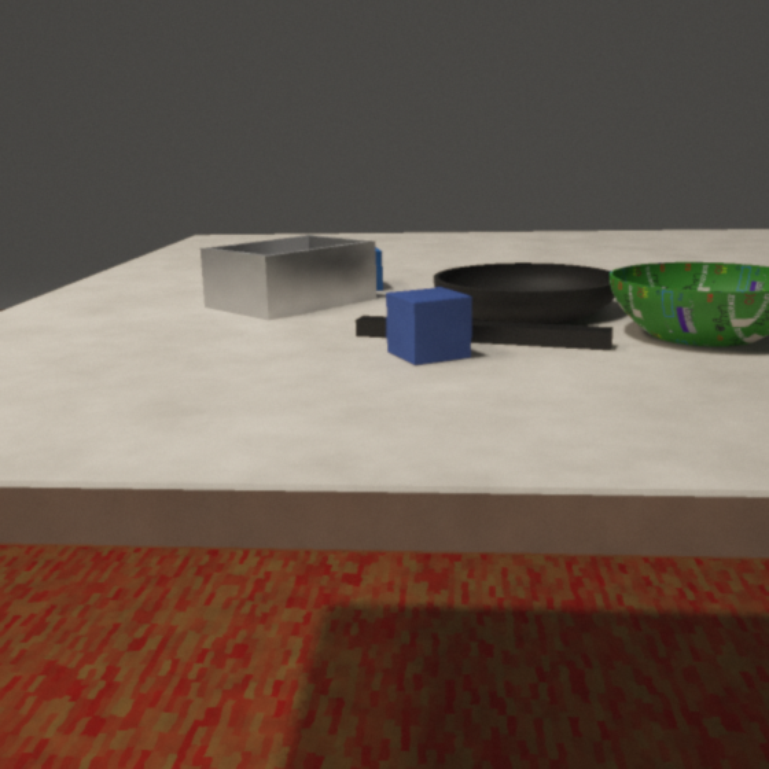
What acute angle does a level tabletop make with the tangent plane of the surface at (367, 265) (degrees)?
90
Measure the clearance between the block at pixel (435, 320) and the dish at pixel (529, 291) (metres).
0.066
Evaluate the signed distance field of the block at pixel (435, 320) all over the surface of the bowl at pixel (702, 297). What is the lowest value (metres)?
0.109
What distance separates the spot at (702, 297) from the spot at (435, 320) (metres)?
0.164
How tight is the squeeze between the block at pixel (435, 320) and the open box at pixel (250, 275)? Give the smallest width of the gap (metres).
0.144
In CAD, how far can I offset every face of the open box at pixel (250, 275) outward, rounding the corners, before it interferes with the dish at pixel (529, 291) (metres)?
0.062
